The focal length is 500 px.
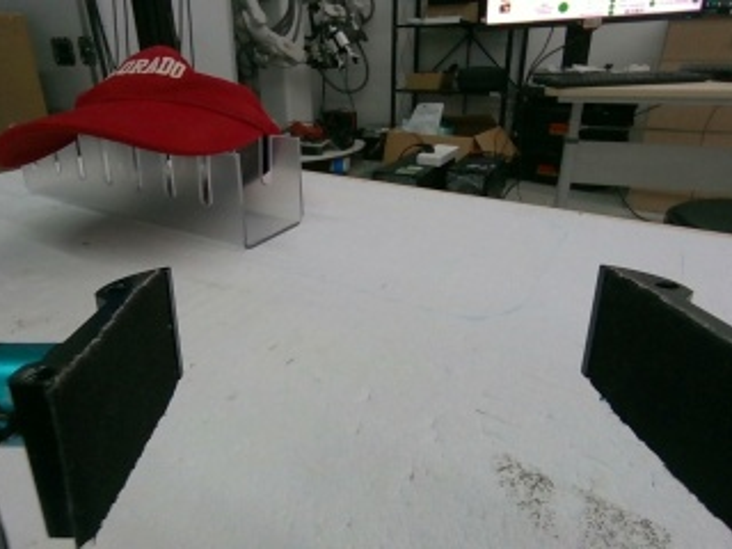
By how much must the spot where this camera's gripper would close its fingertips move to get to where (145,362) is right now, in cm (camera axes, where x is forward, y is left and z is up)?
(-3.0, 3.8, -0.9)

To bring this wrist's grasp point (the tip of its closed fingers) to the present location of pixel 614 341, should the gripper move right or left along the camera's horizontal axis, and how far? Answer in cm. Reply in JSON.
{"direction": "right", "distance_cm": 4.7}

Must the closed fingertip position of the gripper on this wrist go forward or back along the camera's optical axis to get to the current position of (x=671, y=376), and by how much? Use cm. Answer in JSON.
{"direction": "back", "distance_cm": 3.0}

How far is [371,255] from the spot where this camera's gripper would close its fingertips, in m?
0.221

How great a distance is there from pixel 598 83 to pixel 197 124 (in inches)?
50.85

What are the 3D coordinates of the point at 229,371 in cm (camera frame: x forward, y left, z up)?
(21.6, 6.0, -4.3)

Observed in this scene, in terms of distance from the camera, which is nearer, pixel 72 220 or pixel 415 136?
pixel 72 220

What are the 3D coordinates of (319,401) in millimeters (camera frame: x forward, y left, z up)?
(200, 19, -51)

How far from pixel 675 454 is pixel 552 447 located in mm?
103

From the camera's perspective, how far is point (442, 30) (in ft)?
10.657

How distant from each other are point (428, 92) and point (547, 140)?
843mm

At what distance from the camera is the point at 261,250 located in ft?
1.116

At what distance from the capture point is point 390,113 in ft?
11.115

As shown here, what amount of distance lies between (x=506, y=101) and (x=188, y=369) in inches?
120.36

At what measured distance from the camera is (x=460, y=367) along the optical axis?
0.729 ft

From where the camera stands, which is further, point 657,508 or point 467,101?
point 467,101

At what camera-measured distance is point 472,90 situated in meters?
3.010

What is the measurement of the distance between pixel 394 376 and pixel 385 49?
3.505 meters

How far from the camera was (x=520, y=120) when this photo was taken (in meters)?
2.810

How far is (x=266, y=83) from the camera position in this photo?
304.7cm

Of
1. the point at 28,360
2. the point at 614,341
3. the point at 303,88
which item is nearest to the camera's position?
the point at 28,360

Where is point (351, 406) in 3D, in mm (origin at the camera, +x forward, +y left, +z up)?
(197, 6, -52)

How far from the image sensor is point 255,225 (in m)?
0.349

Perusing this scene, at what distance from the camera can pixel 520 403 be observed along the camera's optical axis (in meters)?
0.201

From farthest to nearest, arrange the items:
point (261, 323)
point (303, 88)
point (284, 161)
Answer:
1. point (303, 88)
2. point (284, 161)
3. point (261, 323)

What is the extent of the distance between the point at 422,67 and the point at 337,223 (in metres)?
3.345

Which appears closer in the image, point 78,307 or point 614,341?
point 614,341
